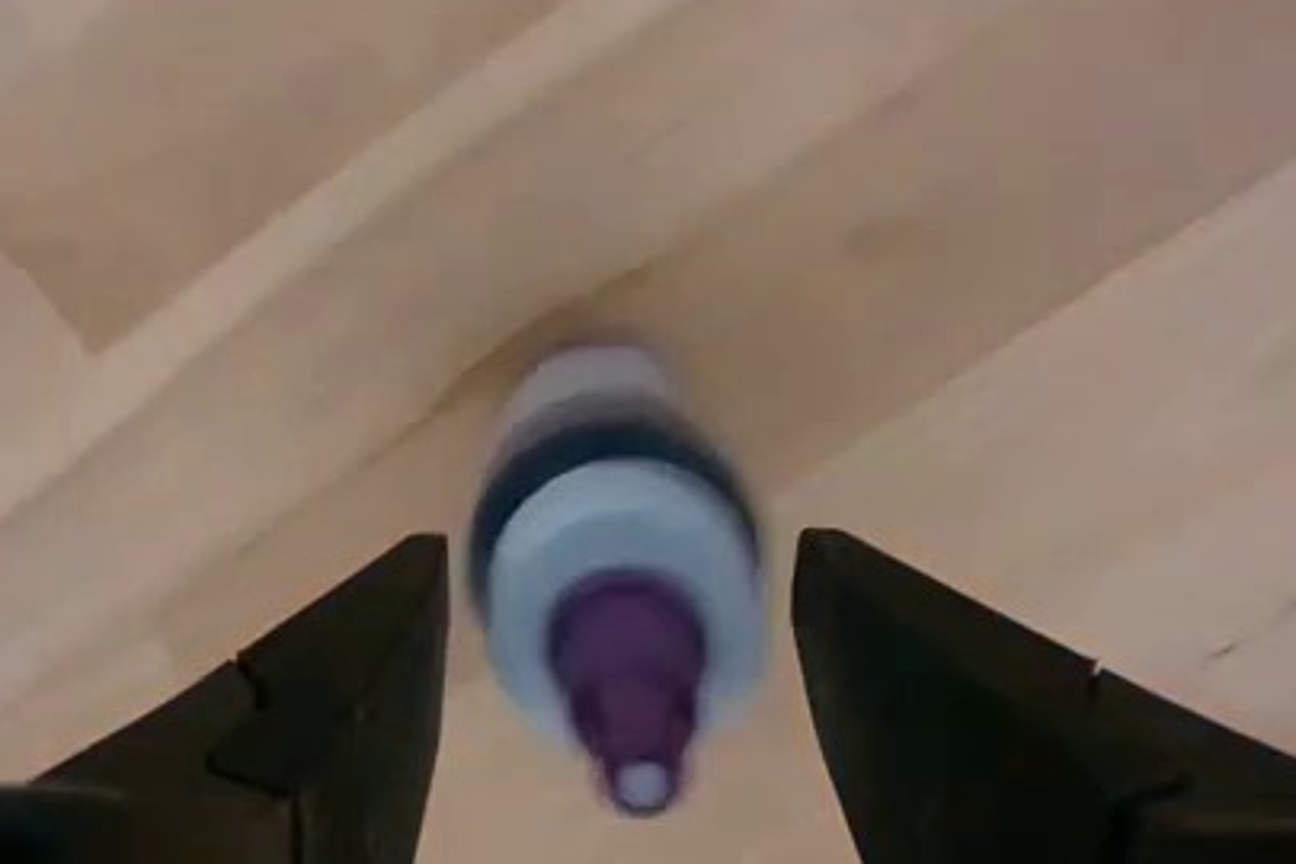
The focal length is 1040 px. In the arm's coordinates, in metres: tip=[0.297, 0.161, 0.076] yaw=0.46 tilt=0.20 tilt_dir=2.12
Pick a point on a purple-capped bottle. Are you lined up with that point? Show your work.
Purple-capped bottle: pixel (619, 587)
Spot straight below the gripper: (591, 576)
Offset right in the picture ≈ 0.002 m
Offset up in the picture ≈ 0.004 m
Picture right, in the arm's axes = (cos(yaw), sin(yaw)) = (cos(0.46), sin(0.46)) = (0.896, 0.444)
Picture up, in the arm's axes = (-sin(yaw), cos(yaw)) = (-0.444, 0.896)
Move = offset right × picture right + offset up × picture up = 0.002 × (0.896, 0.444) + 0.004 × (-0.444, 0.896) = (0.000, 0.004) m
Goal = tip + move = (0.297, 0.161) + (0.000, 0.004) = (0.297, 0.165) m
Distance to move = √(0.000² + 0.004²) = 0.004 m
Lined up (within 0.02 m)? 0.004 < 0.02, so yes
